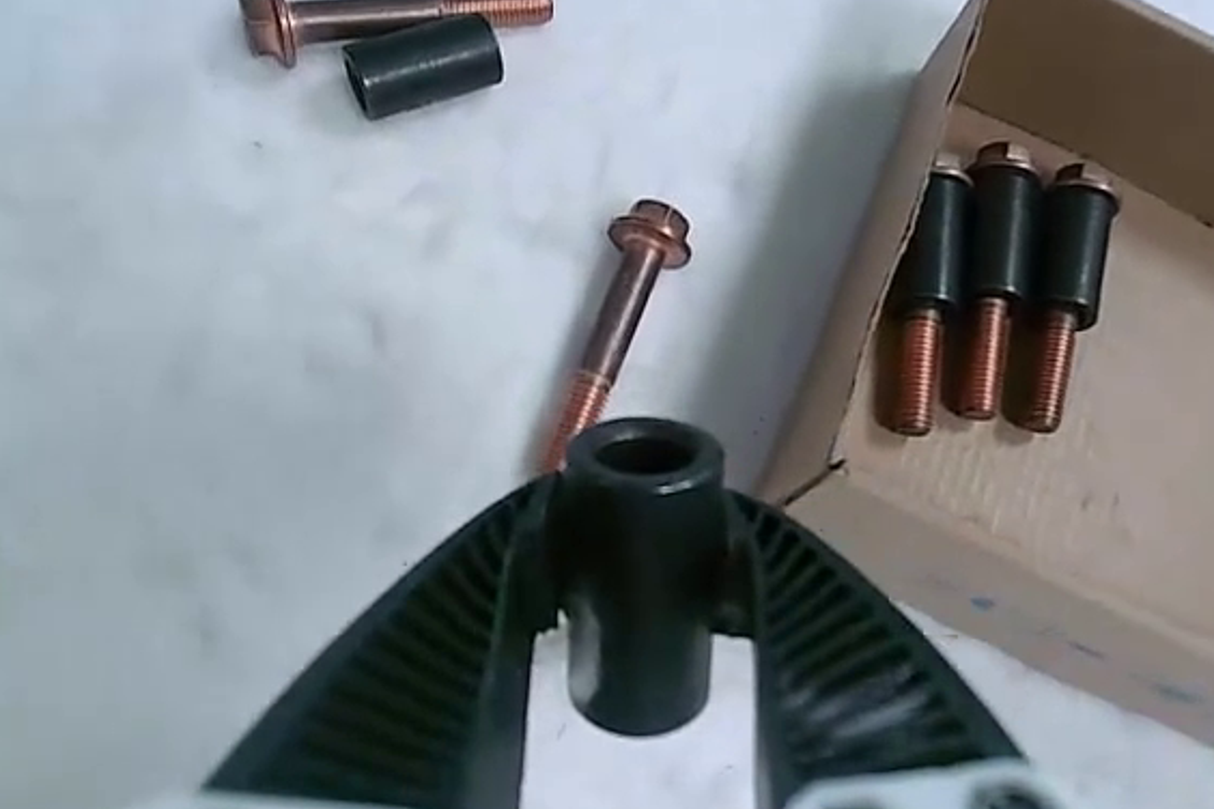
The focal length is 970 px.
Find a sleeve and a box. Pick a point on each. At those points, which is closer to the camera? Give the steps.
Sleeve: at (642, 564), depth ≈ 11.5 cm
Box: at (1113, 609), depth ≈ 17.4 cm
Compare the depths: 11.5 < 17.4
Closer to the camera: sleeve
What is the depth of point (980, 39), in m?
0.25
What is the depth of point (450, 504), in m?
0.20
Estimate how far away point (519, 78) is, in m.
0.24
